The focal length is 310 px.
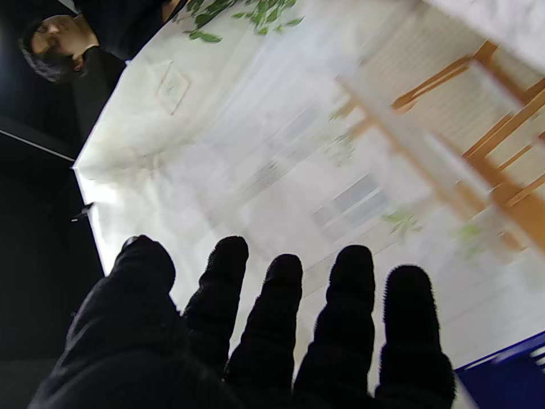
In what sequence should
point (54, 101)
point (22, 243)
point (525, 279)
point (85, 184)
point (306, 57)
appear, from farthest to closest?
point (54, 101), point (22, 243), point (85, 184), point (306, 57), point (525, 279)

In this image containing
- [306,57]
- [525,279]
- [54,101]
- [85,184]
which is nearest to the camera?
[525,279]

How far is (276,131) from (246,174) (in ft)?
0.419

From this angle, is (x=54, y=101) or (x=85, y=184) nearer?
(x=85, y=184)

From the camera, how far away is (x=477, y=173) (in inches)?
22.74

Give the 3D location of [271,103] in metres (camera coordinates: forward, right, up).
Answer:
(0.785, -0.006, 0.249)

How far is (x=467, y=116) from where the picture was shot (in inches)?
23.50

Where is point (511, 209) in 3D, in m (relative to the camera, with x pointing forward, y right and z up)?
(0.543, 0.390, -0.010)

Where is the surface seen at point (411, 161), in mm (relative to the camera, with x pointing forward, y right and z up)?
(632, 267, 83)

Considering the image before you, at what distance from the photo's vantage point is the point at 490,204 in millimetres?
560

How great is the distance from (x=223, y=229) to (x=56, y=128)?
3.780m

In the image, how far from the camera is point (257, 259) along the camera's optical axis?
2.333 ft

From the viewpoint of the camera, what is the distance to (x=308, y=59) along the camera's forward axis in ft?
2.443

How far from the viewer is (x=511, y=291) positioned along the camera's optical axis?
526 millimetres

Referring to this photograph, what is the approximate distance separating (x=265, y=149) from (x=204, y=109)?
0.825 ft

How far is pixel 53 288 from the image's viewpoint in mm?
2557

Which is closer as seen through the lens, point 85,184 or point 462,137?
point 462,137

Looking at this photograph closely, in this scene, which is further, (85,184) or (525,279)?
(85,184)

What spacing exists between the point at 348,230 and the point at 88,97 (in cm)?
399.5

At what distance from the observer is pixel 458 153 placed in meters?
0.596

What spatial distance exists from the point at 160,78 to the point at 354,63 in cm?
57.0

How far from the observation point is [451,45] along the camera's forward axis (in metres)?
0.616

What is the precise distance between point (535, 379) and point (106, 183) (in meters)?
1.147
